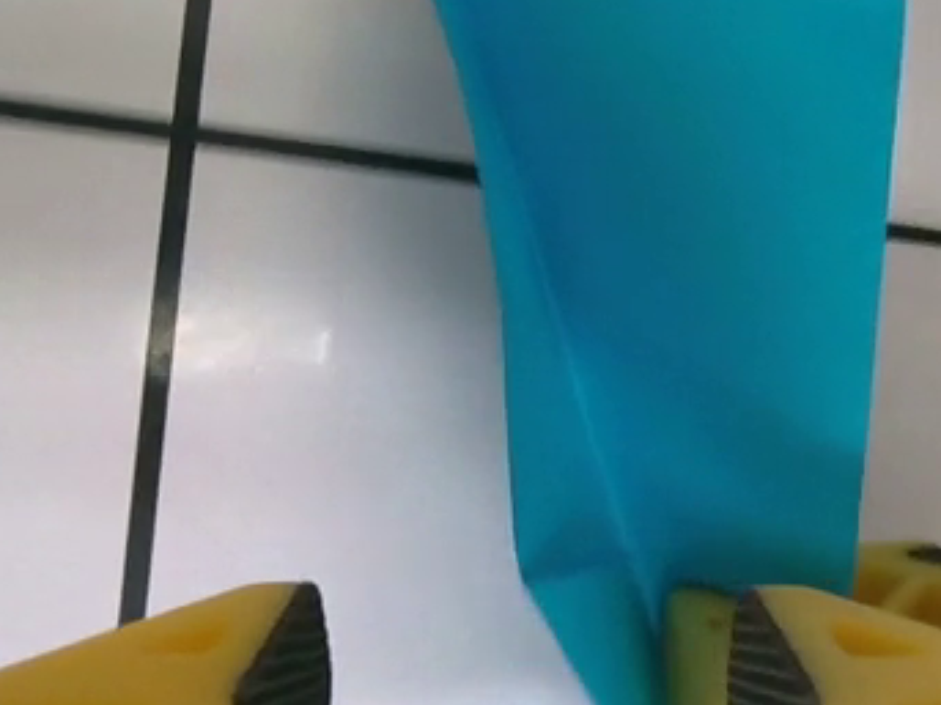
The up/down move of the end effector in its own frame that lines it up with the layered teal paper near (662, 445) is 0.025 meters down.
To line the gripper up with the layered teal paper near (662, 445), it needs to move 0.020 meters right.
